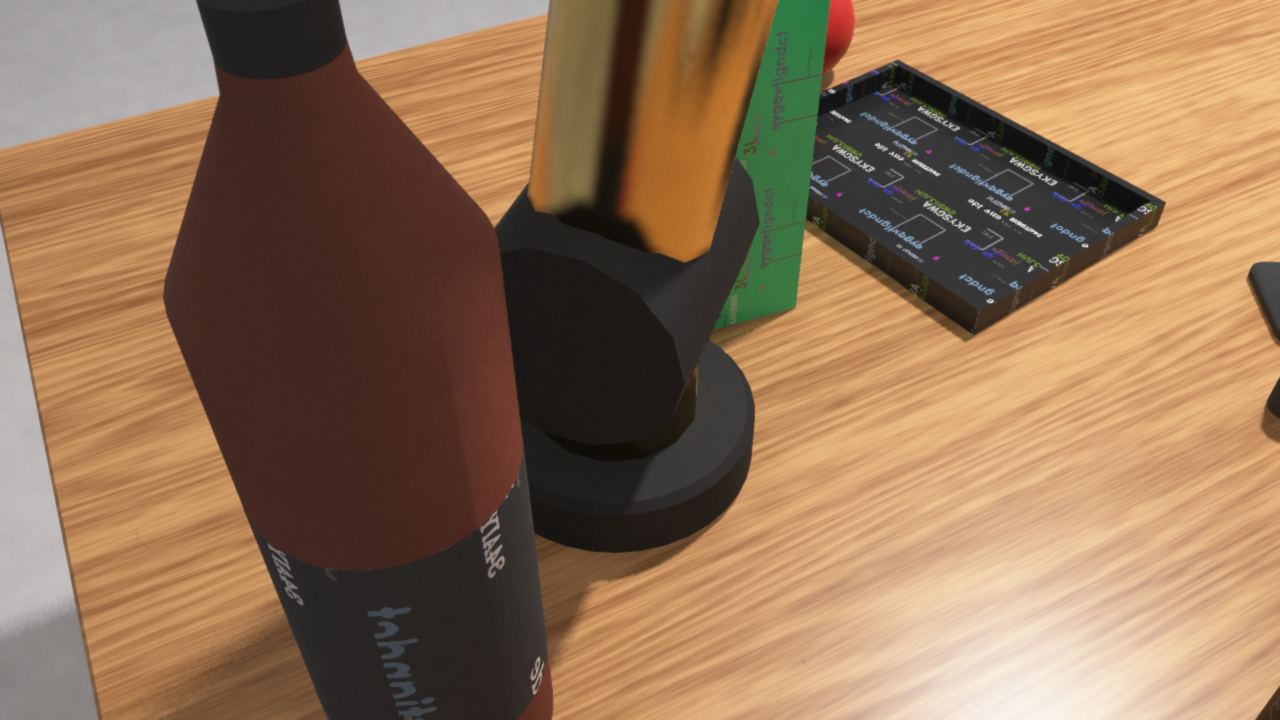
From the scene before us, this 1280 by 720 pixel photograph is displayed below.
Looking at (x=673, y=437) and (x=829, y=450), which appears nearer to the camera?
(x=673, y=437)

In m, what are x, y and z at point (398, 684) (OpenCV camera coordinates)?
(-0.078, 0.105, 0.363)

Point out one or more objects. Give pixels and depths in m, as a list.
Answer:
- bottle [359, 379]: 0.271 m

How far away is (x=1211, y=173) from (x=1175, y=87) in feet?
0.368

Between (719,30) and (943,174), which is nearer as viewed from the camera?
(719,30)

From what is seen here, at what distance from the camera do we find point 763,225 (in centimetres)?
58.8

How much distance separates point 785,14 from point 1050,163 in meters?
0.304

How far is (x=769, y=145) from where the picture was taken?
55.4cm

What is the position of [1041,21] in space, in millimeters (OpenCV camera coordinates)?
(321, -270, 892)

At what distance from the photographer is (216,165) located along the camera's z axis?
0.260 m

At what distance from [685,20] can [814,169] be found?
0.397 metres

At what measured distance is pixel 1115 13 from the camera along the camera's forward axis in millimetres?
900

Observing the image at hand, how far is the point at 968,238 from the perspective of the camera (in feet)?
2.232

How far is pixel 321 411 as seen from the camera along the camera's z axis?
276 mm

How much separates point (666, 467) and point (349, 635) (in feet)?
0.638

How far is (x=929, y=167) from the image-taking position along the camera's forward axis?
0.737 metres

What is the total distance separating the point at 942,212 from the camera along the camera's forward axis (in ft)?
2.297

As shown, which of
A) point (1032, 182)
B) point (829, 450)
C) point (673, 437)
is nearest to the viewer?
point (673, 437)
